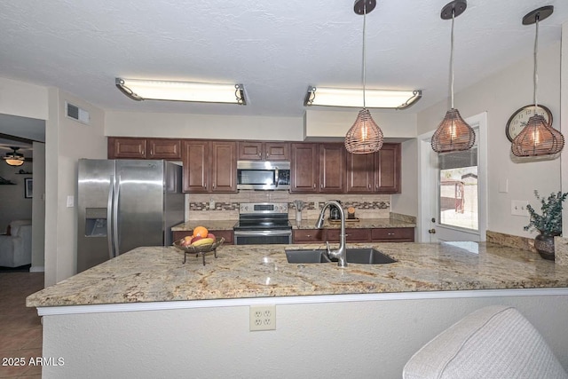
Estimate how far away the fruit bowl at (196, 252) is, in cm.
145.1
